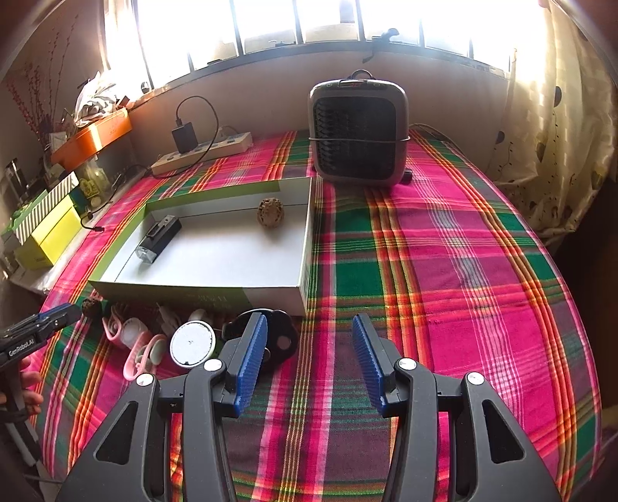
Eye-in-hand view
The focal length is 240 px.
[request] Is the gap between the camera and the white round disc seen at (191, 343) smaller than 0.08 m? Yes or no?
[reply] No
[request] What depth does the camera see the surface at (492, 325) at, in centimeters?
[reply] 13.8 cm
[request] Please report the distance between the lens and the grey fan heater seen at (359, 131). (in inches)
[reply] 9.1 in
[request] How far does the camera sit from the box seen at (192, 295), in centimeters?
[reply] 16.2 cm
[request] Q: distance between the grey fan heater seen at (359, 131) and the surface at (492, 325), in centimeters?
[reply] 23.1 cm
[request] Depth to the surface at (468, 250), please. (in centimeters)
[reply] 19.3 cm
